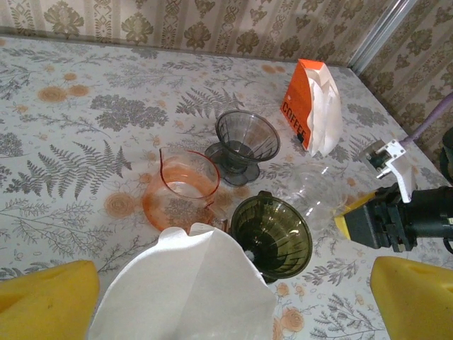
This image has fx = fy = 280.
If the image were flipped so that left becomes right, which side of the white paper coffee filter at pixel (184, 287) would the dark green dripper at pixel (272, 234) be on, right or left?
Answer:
left
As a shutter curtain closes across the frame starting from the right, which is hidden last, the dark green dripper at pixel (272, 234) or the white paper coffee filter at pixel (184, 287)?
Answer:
the white paper coffee filter
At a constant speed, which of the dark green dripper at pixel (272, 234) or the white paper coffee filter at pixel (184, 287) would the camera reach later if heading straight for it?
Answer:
the dark green dripper
